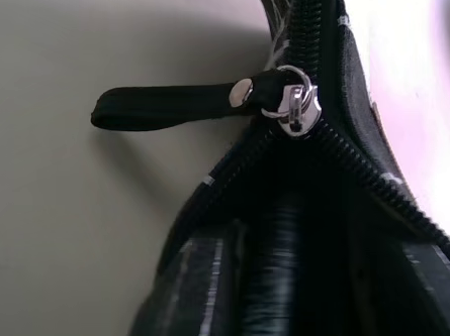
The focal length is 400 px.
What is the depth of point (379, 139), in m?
0.09
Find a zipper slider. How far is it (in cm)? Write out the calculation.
Pixel: (298, 112)
Endpoints: (277, 119), (310, 78)
Apparent size = sqrt((310 - 277)^2 + (119 - 78)^2) = 53 px
Physical size ≈ 1.1 cm
Distance from the camera = focal length * physical size / apparent size = 400 * 1.1 / 53 = 8.3 cm
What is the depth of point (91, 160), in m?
0.12
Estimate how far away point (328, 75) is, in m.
0.09
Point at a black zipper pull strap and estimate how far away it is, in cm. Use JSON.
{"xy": [150, 108], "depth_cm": 10.2}
